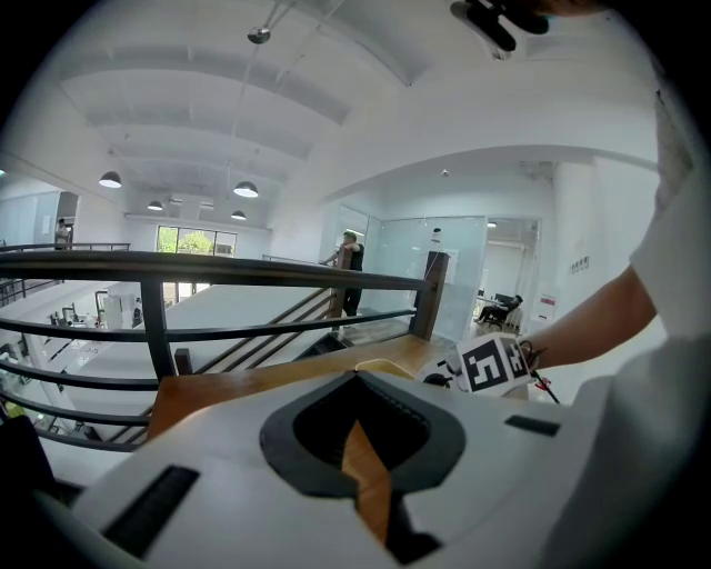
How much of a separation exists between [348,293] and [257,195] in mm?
2858

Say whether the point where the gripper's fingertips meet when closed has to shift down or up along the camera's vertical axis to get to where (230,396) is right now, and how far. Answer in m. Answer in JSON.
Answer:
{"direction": "down", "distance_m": 0.187}

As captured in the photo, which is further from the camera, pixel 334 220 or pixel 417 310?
pixel 334 220

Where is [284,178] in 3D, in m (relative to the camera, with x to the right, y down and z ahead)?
(-2.016, -3.207, 4.325)

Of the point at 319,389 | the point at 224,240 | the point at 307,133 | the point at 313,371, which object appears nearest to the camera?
the point at 319,389

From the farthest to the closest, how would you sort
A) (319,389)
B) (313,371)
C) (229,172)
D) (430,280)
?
1. (229,172)
2. (430,280)
3. (313,371)
4. (319,389)

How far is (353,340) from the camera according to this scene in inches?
92.74

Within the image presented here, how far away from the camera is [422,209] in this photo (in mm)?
3284

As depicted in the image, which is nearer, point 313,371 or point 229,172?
point 313,371

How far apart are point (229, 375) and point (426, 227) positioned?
379.9 cm

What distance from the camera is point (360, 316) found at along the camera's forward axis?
827 millimetres

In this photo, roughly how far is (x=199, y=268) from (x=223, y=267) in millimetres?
65

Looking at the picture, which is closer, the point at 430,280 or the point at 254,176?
the point at 430,280

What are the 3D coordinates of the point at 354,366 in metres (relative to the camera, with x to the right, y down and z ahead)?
(0.007, 0.256, 0.506)

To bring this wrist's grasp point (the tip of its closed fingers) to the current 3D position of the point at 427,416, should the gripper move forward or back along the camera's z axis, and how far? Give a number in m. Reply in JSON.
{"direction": "back", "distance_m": 0.054}

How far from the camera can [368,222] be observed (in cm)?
401.6

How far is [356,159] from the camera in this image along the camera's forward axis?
82.67 inches

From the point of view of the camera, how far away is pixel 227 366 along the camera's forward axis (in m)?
1.498

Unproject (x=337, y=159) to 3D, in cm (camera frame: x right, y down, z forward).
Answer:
(-26.5, -216.3, 247.8)

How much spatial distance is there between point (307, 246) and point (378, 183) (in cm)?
204.2

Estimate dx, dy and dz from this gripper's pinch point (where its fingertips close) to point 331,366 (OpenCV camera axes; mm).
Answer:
(-73, 195, 379)

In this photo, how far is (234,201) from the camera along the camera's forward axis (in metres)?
4.608

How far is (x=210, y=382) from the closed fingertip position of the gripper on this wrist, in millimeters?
426

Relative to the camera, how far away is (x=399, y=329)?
10.232 feet

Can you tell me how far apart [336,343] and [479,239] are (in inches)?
115.84

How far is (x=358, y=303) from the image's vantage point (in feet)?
9.062

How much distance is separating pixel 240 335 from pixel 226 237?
5971mm
